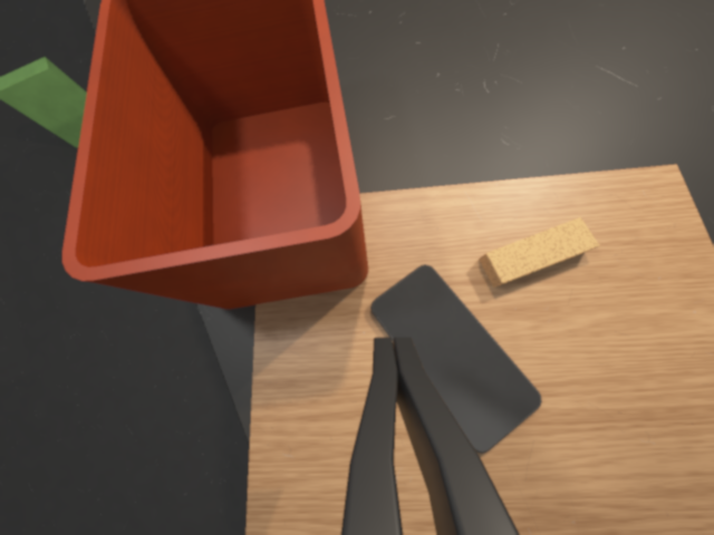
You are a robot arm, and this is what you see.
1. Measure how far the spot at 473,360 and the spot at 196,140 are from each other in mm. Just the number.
332
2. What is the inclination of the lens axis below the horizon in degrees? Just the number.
74
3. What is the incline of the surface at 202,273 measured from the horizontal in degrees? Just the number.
90
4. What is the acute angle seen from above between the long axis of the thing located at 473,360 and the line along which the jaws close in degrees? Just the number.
55
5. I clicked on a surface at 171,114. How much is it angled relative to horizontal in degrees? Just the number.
90
